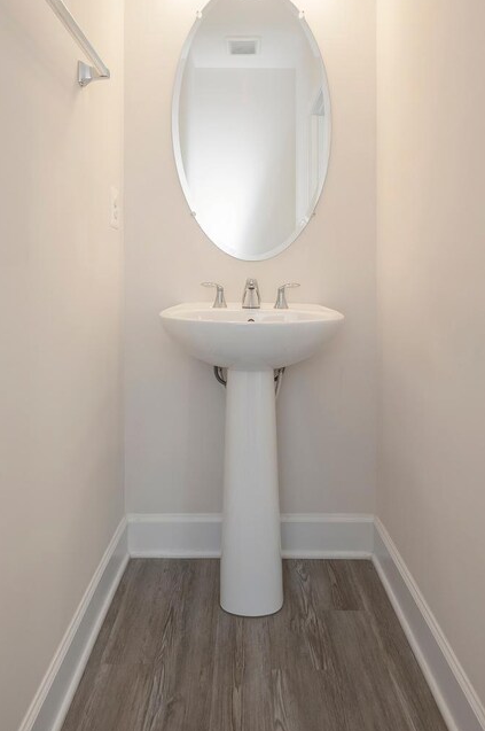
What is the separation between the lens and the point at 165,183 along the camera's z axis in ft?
6.11

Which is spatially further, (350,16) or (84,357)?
(350,16)

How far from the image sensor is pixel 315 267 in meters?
1.89

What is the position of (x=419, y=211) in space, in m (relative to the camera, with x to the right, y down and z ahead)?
(0.44, -0.39, 1.43)

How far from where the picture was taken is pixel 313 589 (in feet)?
5.88

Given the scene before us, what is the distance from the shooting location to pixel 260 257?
1.88 metres

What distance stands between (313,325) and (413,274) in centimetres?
29

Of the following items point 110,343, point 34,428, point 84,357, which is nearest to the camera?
point 34,428

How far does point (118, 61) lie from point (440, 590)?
1.70m

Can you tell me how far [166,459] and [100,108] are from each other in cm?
111

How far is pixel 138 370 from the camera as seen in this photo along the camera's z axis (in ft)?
6.36

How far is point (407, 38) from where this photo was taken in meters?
1.47

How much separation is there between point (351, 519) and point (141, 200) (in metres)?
1.26

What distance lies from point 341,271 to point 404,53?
0.67m

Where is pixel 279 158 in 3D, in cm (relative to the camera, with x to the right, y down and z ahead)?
(12, -68, 185)

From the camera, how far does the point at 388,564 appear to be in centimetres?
179

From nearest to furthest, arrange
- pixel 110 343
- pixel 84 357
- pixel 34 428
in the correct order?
pixel 34 428, pixel 84 357, pixel 110 343

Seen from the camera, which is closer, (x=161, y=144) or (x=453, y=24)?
(x=453, y=24)

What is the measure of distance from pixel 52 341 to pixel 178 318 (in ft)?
1.42

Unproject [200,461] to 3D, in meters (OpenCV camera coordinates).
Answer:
(-0.14, 0.31, 1.98)

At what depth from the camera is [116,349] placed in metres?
1.81

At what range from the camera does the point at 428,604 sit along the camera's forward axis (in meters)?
1.43

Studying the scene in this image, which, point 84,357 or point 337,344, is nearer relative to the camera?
point 84,357
